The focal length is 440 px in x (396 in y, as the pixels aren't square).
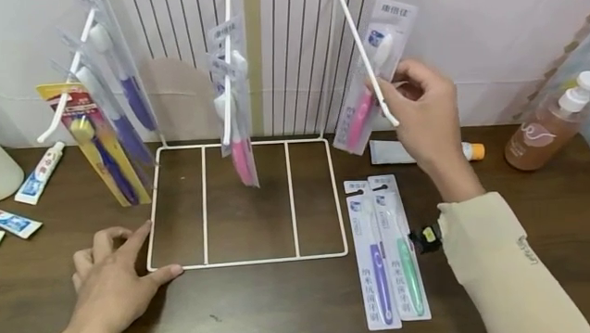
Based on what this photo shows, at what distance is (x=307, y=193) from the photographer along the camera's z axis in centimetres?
63.8

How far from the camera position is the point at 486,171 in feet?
2.289

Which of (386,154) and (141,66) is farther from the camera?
(386,154)

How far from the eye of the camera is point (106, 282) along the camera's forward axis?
0.473 m

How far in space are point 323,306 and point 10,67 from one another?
48.7 cm

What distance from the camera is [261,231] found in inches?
23.57

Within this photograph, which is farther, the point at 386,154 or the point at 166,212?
the point at 386,154

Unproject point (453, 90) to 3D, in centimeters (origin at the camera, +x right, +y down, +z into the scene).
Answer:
(15.9, -8.5, 43.8)

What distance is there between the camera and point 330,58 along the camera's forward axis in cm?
55.0

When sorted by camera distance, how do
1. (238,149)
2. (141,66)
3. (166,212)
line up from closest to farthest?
(238,149) → (141,66) → (166,212)

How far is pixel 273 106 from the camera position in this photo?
0.633m

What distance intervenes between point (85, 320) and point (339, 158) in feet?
1.319

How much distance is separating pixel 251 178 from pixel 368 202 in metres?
0.187

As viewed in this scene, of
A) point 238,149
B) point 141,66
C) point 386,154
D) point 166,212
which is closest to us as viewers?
point 238,149

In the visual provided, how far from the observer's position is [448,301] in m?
0.553

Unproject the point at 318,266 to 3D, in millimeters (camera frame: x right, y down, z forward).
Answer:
(31, 145, 576)

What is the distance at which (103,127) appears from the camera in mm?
399

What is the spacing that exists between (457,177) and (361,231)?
0.214 metres

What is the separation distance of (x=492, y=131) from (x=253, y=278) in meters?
0.465

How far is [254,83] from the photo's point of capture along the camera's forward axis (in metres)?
0.587

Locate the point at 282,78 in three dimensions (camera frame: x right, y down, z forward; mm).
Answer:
(-16, -127, 581)

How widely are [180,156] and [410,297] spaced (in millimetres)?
392
